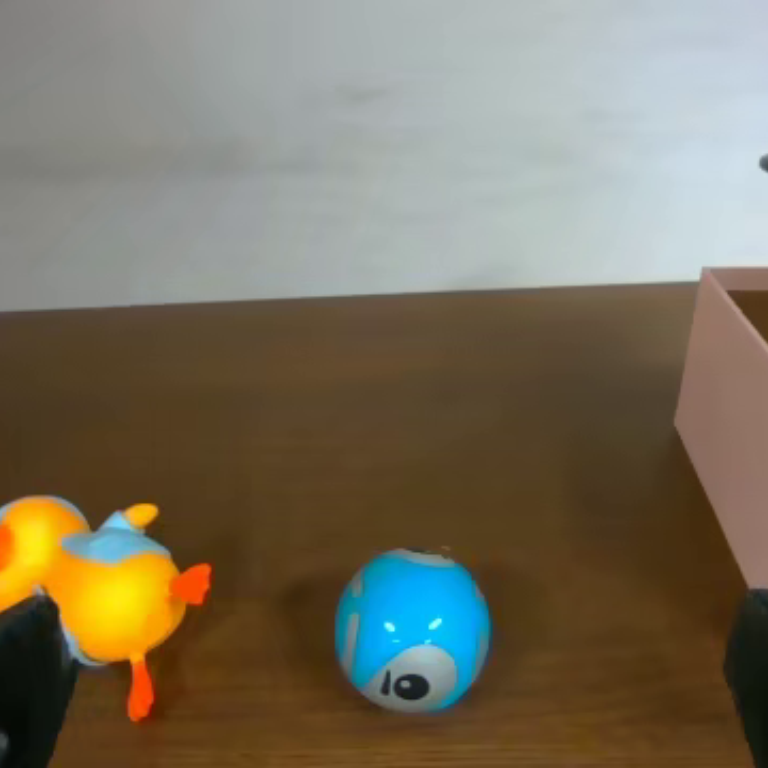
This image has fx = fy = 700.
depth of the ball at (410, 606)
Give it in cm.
Roughly 24.4cm.
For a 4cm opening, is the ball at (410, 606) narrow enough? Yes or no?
No.
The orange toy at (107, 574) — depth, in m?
Roughly 0.272m.
